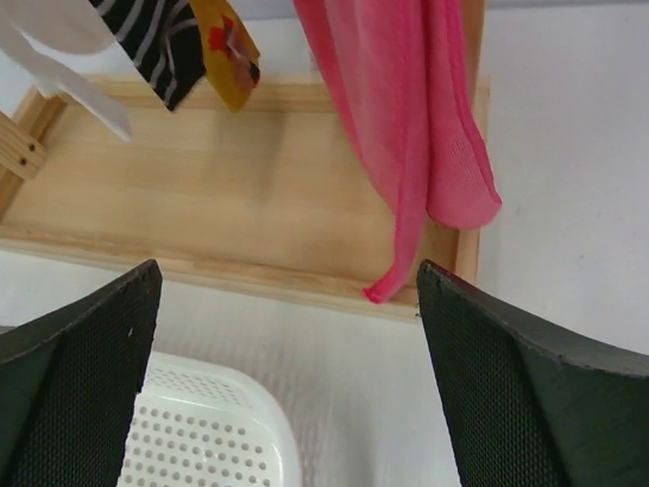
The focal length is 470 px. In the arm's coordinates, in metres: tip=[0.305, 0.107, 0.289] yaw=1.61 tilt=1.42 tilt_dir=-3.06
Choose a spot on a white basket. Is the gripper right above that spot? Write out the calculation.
White basket: at (207, 428)
Where the gripper would land: (371, 399)
Error right in the picture ≈ -0.140 m
Error up in the picture ≈ -0.018 m
Picture right, in the arm's axes = (cos(yaw), sin(yaw)) = (cos(1.61), sin(1.61)) = (-0.039, 0.999)
Picture up, in the arm's axes = (-sin(yaw), cos(yaw)) = (-0.999, -0.039)
Move = error right × picture right + error up × picture up = -0.140 × (-0.039, 0.999) + (-0.018) × (-0.999, -0.039) = (0.023, -0.139) m
New position = tip + move = (0.305, 0.107) + (0.023, -0.139) = (0.328, -0.032) m
Length of the move = √(0.023² + (-0.139)²) = 0.141 m
Lined up (within 0.02 m)? 0.141 ≥ 0.02, so no
